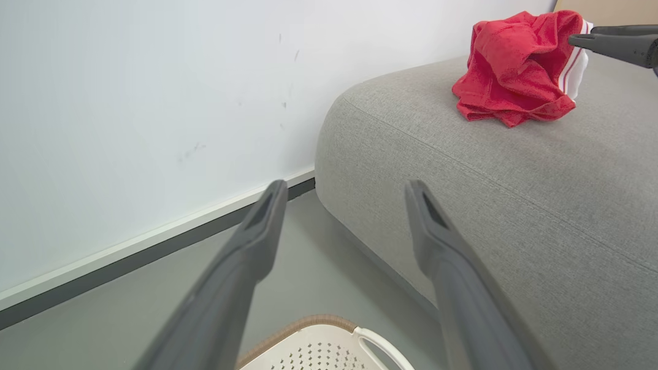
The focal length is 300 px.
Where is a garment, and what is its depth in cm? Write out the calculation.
Pixel: (516, 87)
Endpoints: (511, 127), (530, 14)
Size in the image = √((530 - 511)² + (127 - 14)²) = 115 px
True size ≈ 15.1 cm
Distance from the camera = focal length · true size / size in the image = 300 · 15.1 / 115 = 39.4 cm
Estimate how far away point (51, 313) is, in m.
0.456
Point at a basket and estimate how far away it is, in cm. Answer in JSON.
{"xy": [314, 355], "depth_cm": 38.3}
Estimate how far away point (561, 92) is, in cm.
38.1
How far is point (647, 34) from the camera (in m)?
0.236
